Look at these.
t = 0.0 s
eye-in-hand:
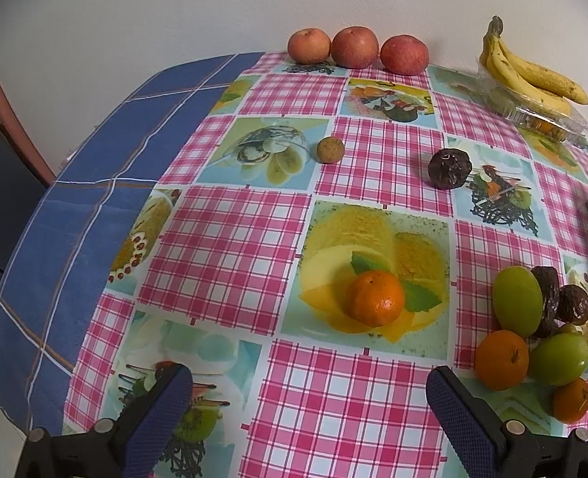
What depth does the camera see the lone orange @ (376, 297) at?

6.0 inches

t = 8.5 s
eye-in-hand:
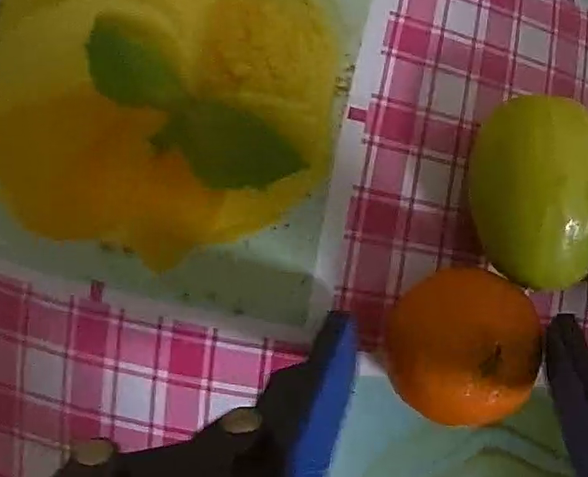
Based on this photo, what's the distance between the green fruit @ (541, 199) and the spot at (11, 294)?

5.3 inches

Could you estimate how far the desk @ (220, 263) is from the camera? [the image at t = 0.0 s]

8.3 inches

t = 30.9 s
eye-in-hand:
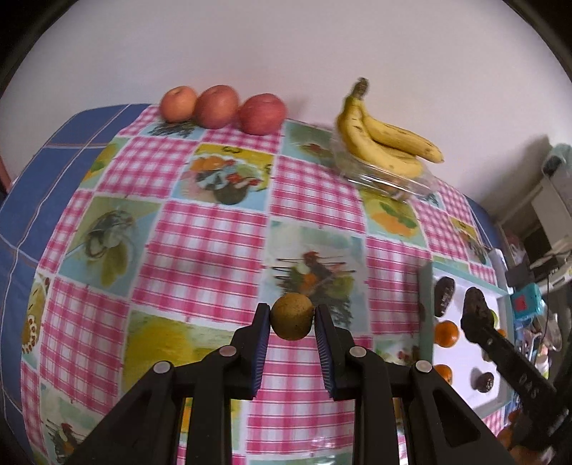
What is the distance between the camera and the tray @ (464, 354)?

8.7 inches

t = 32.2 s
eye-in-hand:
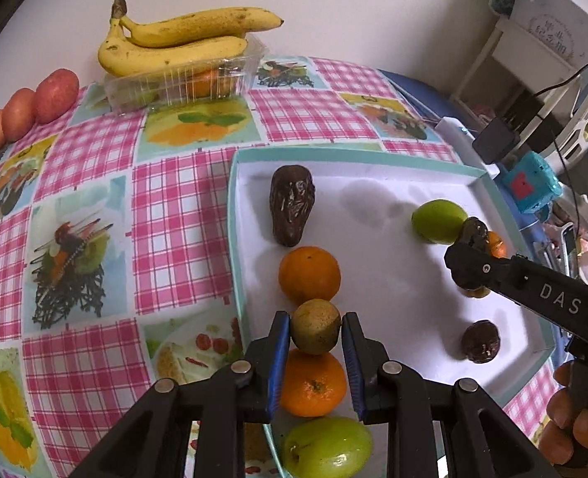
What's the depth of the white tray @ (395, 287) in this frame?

6.8 inches

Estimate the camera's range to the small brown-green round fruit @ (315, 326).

4.3 inches

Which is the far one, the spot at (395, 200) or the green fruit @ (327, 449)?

The spot at (395, 200)

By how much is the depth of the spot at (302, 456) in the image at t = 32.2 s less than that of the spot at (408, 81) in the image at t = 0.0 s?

10.8 inches

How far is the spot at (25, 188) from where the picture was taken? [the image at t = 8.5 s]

4.9 inches

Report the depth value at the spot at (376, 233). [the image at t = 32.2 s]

7.5 inches

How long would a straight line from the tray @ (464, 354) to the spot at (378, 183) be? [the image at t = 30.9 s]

11.6 inches

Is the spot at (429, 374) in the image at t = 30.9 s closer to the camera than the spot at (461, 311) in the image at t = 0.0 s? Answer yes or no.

Yes

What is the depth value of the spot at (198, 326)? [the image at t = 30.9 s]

6.9 inches

